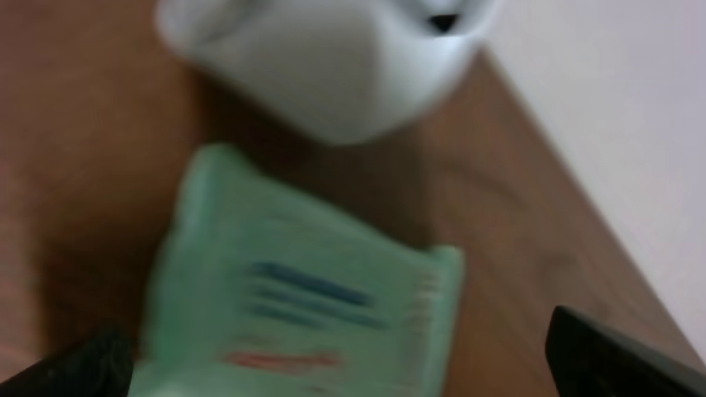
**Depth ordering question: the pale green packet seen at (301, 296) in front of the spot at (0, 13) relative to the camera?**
Nope.

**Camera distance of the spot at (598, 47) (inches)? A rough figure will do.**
10 in.

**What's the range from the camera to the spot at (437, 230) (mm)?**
220 mm.

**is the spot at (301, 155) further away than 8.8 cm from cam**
Yep.

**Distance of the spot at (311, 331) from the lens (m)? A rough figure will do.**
0.16 m.

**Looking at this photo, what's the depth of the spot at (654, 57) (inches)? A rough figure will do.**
9 in.

